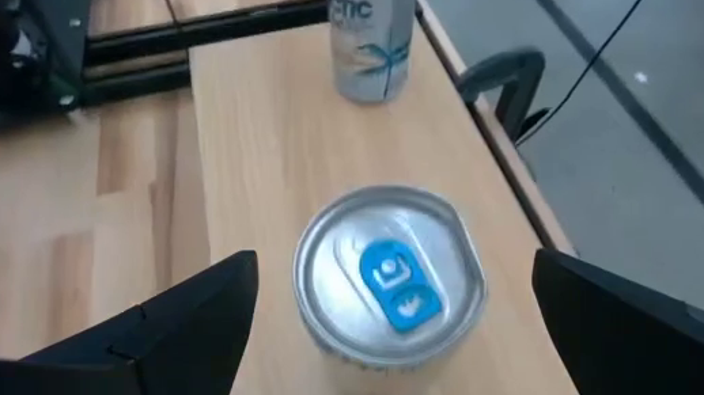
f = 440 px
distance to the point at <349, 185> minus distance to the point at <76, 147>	-8 centimeters.
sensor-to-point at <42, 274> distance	32 centimeters.
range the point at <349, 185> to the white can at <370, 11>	11 centimeters.
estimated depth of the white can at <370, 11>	26 centimeters.
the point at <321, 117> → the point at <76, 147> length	22 centimeters.
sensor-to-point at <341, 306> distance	14 centimeters.
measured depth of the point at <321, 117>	33 centimeters.
